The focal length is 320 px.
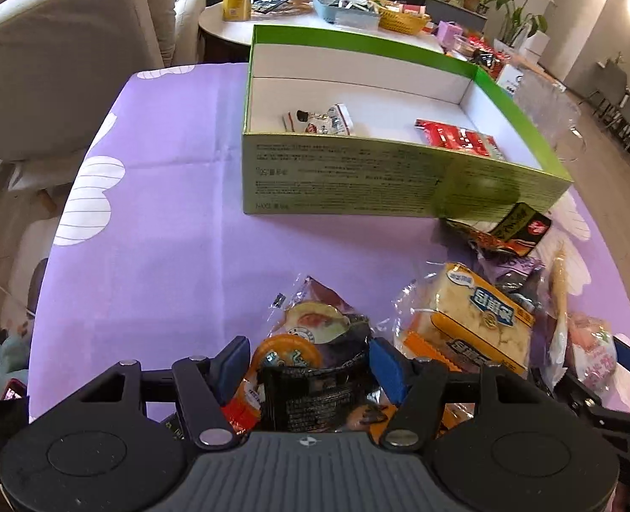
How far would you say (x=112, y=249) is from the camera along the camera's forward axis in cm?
18.1

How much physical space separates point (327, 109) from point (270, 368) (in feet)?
0.852

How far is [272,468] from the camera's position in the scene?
0.049 meters

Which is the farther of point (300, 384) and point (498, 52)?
point (498, 52)

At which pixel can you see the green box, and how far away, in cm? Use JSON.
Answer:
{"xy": [375, 179], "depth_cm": 19.9}

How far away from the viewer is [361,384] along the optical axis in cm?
13.4

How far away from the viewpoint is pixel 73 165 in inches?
25.47

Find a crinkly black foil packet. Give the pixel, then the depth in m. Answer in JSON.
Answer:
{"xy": [317, 397], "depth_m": 0.129}

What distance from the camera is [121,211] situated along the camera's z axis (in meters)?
0.198

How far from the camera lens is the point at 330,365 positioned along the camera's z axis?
136 millimetres

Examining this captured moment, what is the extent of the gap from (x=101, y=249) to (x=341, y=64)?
0.304 m

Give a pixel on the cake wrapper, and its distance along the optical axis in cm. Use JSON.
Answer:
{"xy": [473, 321], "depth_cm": 15.8}

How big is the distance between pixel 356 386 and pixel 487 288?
10.0 centimetres

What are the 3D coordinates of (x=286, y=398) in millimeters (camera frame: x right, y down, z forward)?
(-12, 62, 128)

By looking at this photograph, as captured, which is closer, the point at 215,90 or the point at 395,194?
the point at 395,194

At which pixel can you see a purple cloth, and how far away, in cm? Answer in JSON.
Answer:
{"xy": [172, 223], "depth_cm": 20.0}

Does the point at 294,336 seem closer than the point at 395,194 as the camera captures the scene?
Yes

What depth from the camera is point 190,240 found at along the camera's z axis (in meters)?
0.196

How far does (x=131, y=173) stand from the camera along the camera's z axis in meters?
0.218

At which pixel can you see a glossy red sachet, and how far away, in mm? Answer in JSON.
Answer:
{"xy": [456, 137], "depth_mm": 270}

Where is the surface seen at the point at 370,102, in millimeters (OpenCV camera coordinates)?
(62, -170, 320)

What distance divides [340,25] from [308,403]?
3.109 ft
